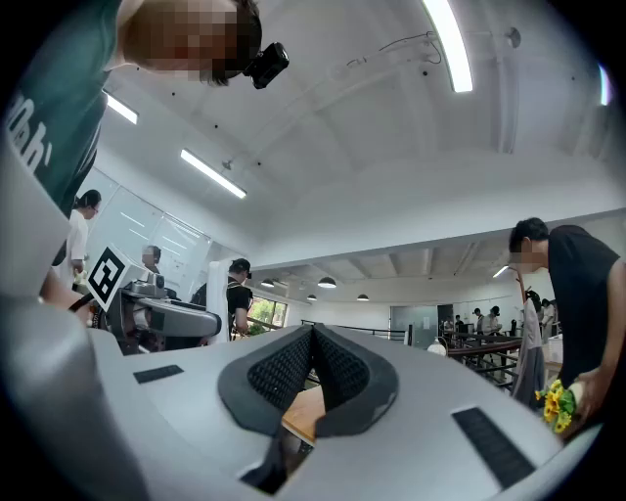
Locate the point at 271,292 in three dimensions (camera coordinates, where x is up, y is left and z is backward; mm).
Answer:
(-1914, 1932, -6496)

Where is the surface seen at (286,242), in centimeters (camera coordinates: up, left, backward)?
(17.5, 58.7, -311.4)

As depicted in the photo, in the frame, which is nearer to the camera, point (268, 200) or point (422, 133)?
point (422, 133)

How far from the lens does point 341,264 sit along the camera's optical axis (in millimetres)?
6192

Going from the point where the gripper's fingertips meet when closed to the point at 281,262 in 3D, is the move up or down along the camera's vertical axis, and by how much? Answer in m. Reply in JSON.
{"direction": "down", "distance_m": 0.195}

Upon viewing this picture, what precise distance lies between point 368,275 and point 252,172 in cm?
633.0

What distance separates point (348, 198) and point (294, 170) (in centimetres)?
125.4

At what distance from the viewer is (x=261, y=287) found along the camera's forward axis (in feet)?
20.870

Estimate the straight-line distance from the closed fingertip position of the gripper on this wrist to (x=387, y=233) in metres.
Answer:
1.994

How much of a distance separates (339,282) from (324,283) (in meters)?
4.250

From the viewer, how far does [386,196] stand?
6.781 feet

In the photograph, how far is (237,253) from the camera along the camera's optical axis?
3543 mm

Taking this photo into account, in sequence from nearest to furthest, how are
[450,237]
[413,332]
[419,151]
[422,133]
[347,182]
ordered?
[450,237]
[422,133]
[419,151]
[347,182]
[413,332]

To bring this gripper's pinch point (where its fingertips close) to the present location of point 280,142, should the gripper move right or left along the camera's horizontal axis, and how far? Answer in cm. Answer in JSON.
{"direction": "left", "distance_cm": 58.8}

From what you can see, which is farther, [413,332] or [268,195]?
[413,332]

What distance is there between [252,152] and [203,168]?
1040 millimetres

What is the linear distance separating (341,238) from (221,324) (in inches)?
86.50

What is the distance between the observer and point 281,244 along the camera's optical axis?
3.199 metres

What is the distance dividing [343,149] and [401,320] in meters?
7.763

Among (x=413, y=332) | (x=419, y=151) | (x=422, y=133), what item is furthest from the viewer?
(x=413, y=332)

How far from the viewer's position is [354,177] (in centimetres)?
265.4

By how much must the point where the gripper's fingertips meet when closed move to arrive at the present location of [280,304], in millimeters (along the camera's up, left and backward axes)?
(-2670, 1660, -6934)

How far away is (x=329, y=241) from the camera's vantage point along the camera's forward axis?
2384 millimetres

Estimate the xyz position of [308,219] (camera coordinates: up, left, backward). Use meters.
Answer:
(0.626, 0.102, -2.969)

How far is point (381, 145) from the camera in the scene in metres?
2.025

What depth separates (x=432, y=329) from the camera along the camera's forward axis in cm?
548.8

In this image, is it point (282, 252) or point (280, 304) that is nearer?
point (282, 252)
